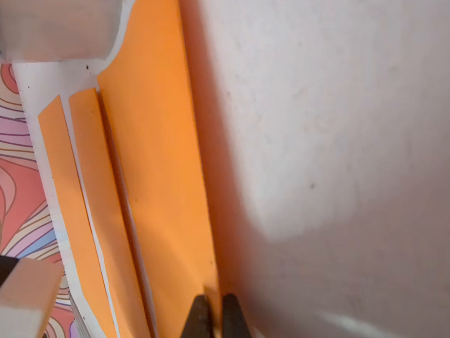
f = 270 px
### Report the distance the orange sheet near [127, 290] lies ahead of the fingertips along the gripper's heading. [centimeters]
Around 8.6 centimeters.

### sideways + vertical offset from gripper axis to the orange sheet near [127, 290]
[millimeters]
76 millimeters left / 100 millimeters down.

